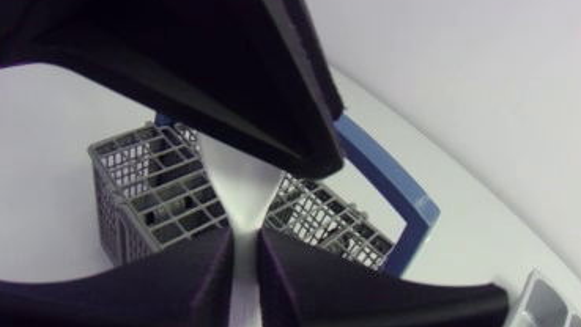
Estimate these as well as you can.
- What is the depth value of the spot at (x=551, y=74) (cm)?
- approximately 50.0 centimeters
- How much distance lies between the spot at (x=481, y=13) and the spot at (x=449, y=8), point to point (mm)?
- approximately 70 millimeters
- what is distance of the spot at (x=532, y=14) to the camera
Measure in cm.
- approximately 49.4 centimeters
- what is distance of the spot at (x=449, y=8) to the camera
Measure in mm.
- approximately 617 millimeters
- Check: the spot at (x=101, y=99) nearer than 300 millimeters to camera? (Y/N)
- N
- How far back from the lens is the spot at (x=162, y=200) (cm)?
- approximately 23.2 centimeters
